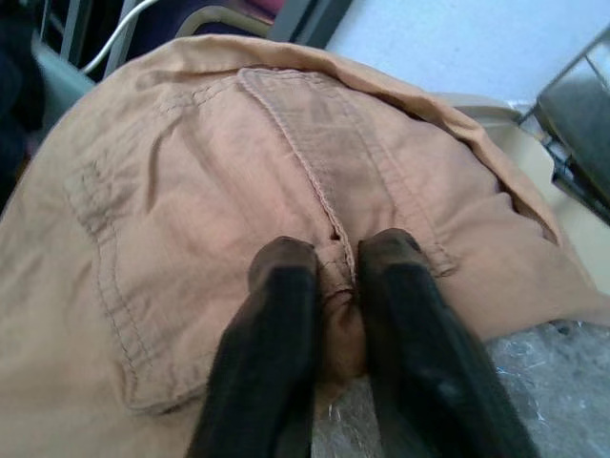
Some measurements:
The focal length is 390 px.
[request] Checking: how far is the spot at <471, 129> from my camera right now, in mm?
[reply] Its depth is about 146 mm.
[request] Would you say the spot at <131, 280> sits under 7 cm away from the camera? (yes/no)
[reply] no
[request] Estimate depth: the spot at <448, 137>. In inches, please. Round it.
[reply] 5 in, roughly.
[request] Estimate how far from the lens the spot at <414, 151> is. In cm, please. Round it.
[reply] Roughly 13 cm from the viewpoint.
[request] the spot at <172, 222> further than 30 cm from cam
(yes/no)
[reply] no
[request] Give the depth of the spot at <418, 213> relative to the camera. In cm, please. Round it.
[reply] 11 cm from the camera.
